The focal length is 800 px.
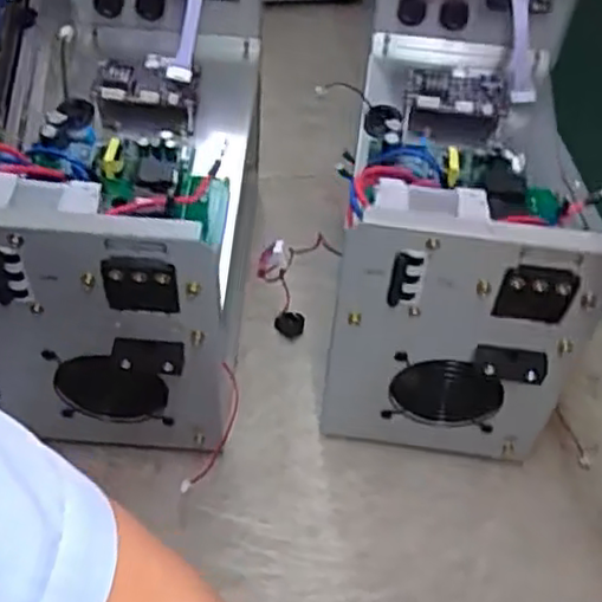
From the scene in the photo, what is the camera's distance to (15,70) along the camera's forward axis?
3.423 feet

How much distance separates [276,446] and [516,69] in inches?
17.28

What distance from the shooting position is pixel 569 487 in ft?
2.302

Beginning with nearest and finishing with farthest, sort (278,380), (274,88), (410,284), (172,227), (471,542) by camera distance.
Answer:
(172,227)
(410,284)
(471,542)
(278,380)
(274,88)

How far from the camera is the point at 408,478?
706mm

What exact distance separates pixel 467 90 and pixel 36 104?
0.571 metres

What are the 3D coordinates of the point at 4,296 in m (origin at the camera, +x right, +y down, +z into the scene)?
(-0.199, -0.003, 0.534)

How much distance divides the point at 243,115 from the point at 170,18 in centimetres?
13.4

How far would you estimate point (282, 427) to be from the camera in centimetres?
72.9

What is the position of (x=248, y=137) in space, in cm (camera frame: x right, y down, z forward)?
(-5.7, -18.0, 88.1)

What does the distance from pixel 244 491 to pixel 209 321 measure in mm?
210

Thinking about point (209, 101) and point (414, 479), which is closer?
point (414, 479)

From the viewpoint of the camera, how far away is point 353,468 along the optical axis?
0.715m

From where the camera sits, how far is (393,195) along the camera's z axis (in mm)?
541

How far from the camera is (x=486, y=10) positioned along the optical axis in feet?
2.473

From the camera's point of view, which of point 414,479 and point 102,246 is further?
point 414,479

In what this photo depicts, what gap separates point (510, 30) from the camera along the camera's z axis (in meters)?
0.766

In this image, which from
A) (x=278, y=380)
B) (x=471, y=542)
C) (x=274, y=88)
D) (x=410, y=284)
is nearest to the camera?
(x=410, y=284)

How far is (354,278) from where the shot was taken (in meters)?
0.547

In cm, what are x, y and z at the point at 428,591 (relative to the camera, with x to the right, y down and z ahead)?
(10.0, 22.8, 63.3)

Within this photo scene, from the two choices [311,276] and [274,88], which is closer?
[311,276]

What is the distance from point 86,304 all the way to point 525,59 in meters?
0.504
